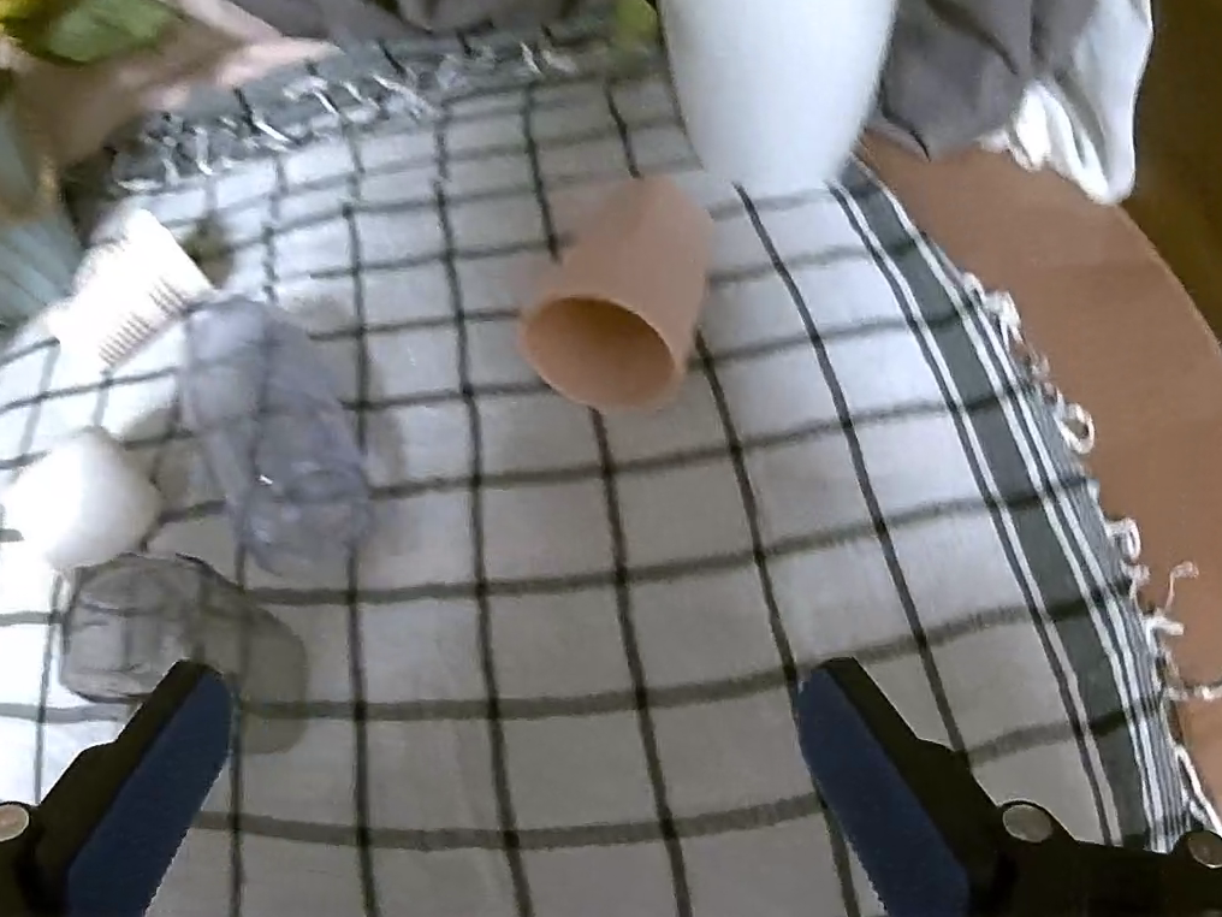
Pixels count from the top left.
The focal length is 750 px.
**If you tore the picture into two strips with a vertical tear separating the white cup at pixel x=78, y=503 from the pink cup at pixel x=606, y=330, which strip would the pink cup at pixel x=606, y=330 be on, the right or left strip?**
right

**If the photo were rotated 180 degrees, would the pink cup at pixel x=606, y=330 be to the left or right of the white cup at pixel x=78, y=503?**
left

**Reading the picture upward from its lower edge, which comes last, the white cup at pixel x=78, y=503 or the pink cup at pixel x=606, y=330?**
the pink cup

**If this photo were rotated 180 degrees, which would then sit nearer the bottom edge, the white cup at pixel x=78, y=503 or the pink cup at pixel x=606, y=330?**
the pink cup

